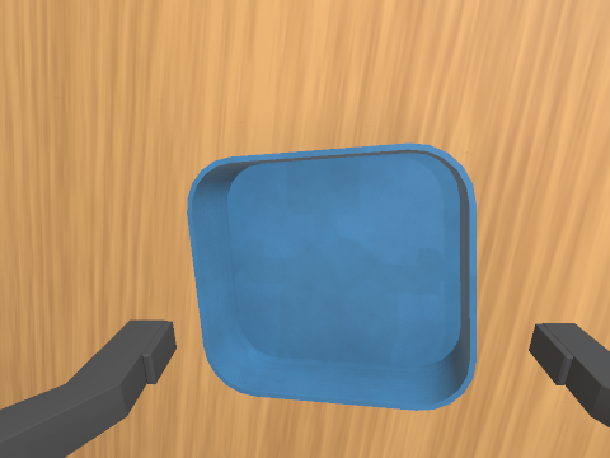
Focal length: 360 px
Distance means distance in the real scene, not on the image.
Between the point at (51, 60) and the point at (150, 160), the distance is 11.4 cm.
The distance between the camera and the point at (150, 160) comes out to 29.0 cm.
The tray located at (338, 275) is at a depth of 25.6 cm.
Of the point at (590, 228) and the point at (51, 60), nearest the camera position is the point at (590, 228).
The range offset of the point at (60, 319) beyond the point at (322, 135) is 9.9 cm.
The distance from the camera to the point at (351, 448) is 28.0 cm.
